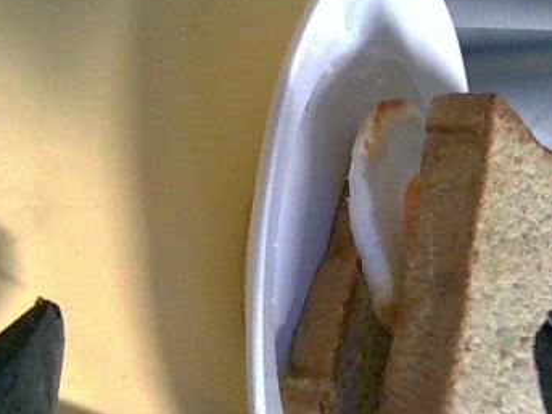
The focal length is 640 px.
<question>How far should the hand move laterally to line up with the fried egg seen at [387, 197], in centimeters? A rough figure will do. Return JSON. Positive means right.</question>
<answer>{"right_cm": 3}</answer>
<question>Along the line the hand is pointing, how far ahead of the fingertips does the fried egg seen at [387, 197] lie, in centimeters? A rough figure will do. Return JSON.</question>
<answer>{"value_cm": 9}</answer>
